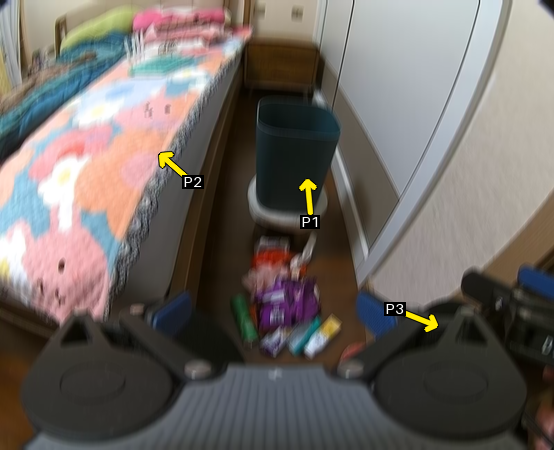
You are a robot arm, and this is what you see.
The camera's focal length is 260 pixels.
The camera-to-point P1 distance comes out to 73.1 cm.
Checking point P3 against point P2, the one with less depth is point P3.
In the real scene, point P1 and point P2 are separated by 41.2 cm, point to point.
